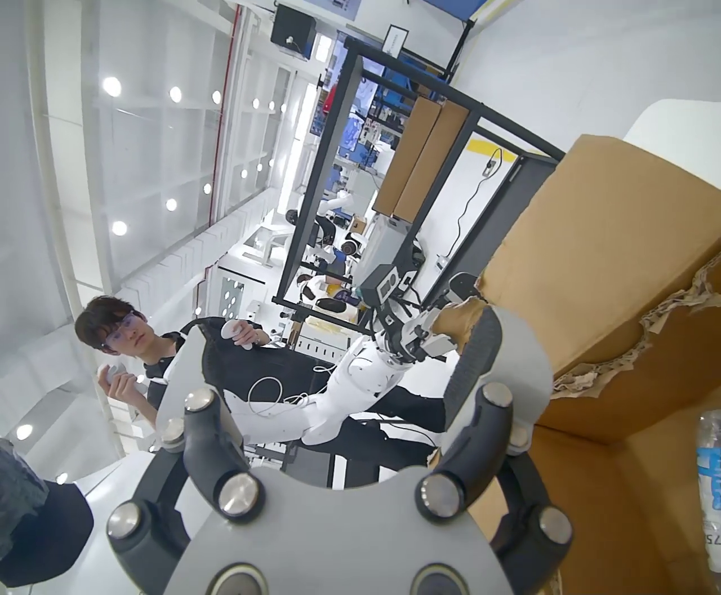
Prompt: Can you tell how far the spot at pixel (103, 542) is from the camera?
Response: Approximately 28.8 cm.

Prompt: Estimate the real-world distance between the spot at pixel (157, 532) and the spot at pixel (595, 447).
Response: I get 38.0 cm.

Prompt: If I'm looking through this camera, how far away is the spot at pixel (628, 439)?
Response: 27.1 cm or so.

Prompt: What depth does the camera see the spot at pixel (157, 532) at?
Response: 5.8 cm, roughly.

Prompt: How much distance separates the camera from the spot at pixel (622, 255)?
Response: 18.6 cm.

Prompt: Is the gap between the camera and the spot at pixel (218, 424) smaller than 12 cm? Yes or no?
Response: yes

